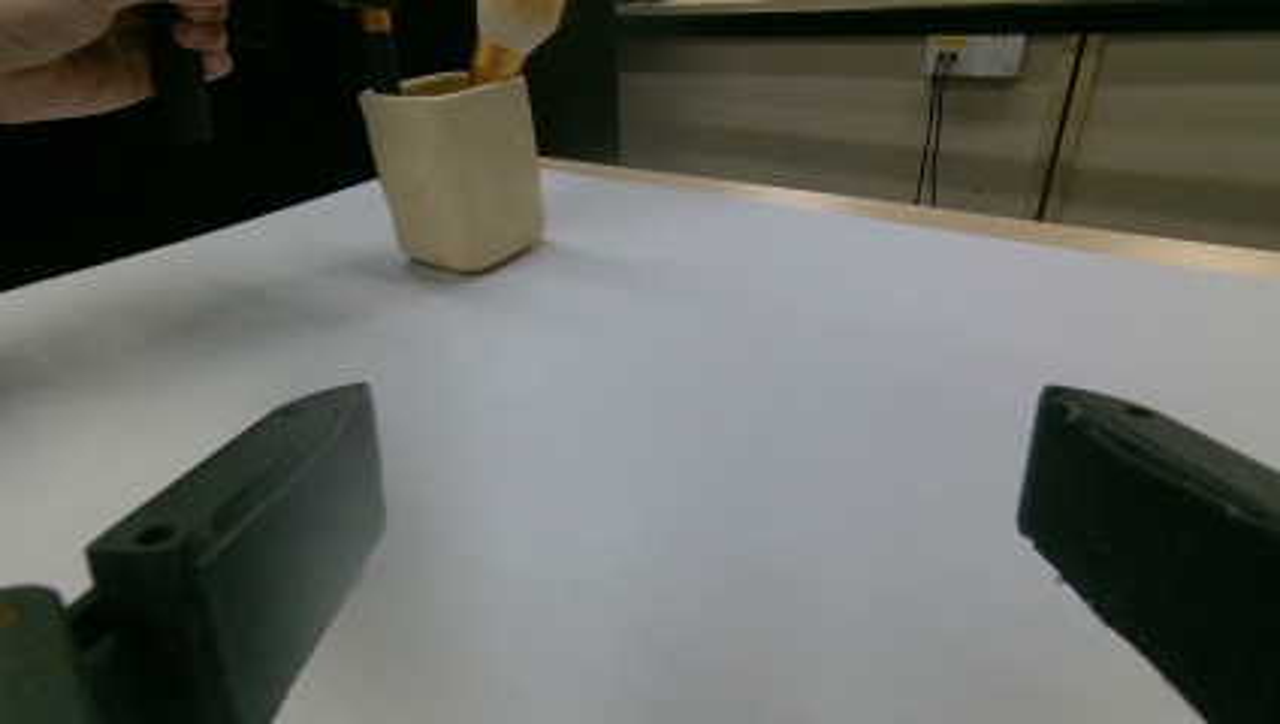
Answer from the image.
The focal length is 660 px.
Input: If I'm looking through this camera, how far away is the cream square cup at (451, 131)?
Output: approximately 36.6 cm
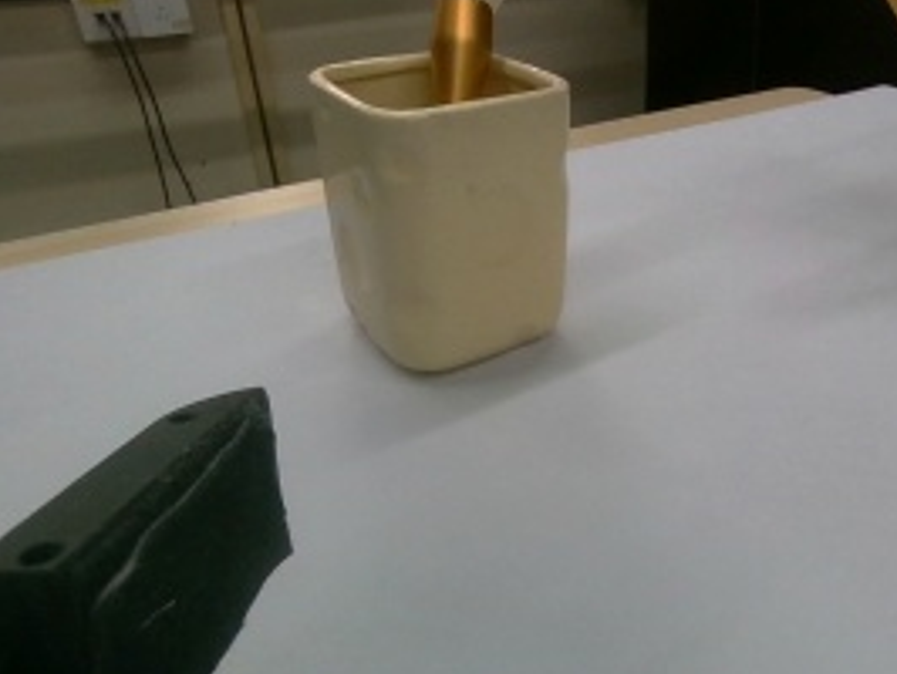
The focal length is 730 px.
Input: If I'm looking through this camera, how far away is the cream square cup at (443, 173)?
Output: approximately 25.0 cm
